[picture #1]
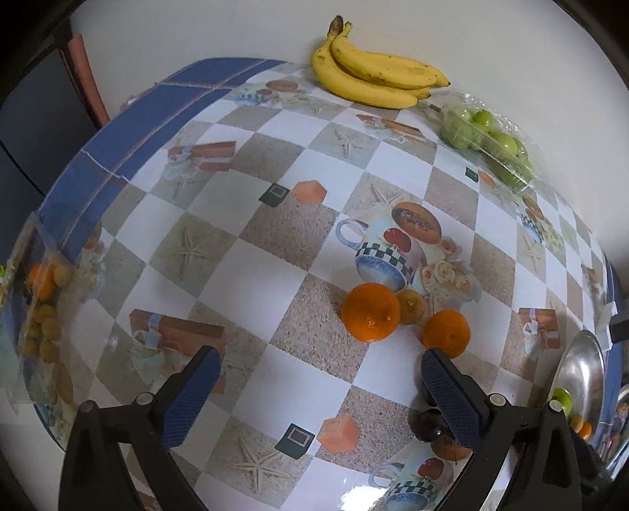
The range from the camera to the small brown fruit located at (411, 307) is 15.9 cm.
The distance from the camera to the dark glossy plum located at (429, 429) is 13.3 cm.
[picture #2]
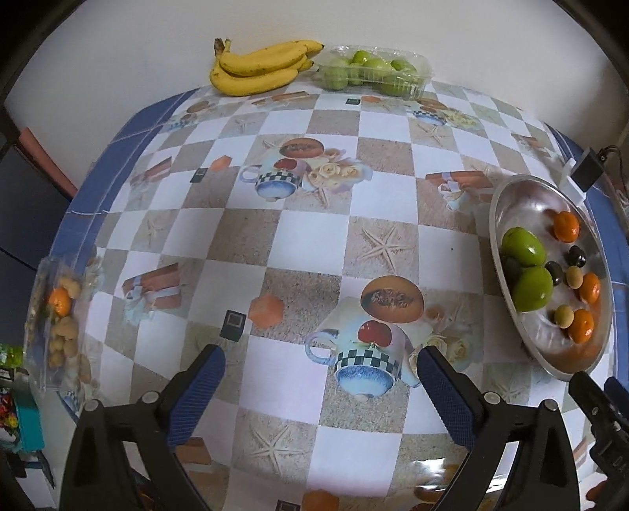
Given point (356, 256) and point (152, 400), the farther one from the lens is point (356, 256).
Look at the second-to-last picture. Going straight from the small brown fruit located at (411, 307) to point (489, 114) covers 35.3 cm.
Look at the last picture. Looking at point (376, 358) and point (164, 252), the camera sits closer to point (376, 358).
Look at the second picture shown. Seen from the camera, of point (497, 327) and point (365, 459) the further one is point (497, 327).
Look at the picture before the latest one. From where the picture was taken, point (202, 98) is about 26.8 cm away.
